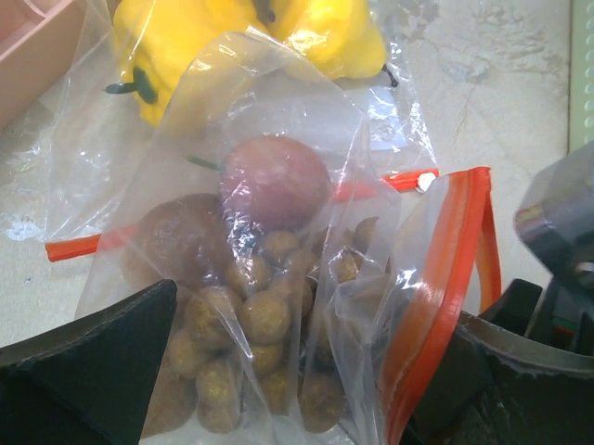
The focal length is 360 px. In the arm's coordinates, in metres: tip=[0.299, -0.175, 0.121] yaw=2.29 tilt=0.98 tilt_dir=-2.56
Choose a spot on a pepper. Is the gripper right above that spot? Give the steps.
Pepper: at (335, 32)
Going straight down, the gripper lands at: (256, 282)
Error right in the picture ≈ 0.038 m
Error up in the picture ≈ 0.150 m
Picture right, in the arm's axes = (cos(yaw), sin(yaw)) = (cos(2.29), sin(2.29)) = (-0.659, 0.752)
Picture up, in the arm's axes = (-sin(yaw), cos(yaw)) = (-0.752, -0.659)
Move = error right · picture right + error up · picture up = 0.038 · (-0.659, 0.752) + 0.150 · (-0.752, -0.659) = (-0.138, -0.070) m
Target = tip + move = (0.299, -0.175) + (-0.138, -0.070) = (0.161, -0.245) m
Length of the move = √((-0.138)² + (-0.070)²) = 0.155 m
Lined up (within 0.02 m)? 0.155 ≥ 0.02, so no
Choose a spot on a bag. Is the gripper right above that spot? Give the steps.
Bag: at (102, 133)
Going straight down, the gripper lands at: (256, 282)
Error right in the picture ≈ -0.103 m
Error up in the picture ≈ 0.097 m
Picture right, in the arm's axes = (cos(yaw), sin(yaw)) = (cos(2.29), sin(2.29)) = (-0.659, 0.752)
Picture up, in the arm's axes = (-sin(yaw), cos(yaw)) = (-0.752, -0.659)
Move = error right · picture right + error up · picture up = -0.103 · (-0.659, 0.752) + 0.097 · (-0.752, -0.659) = (-0.005, -0.141) m
Target = tip + move = (0.299, -0.175) + (-0.005, -0.141) = (0.294, -0.316) m
Length of the move = √((-0.005)² + (-0.141)²) = 0.141 m
Lined up (within 0.02 m)? 0.141 ≥ 0.02, so no
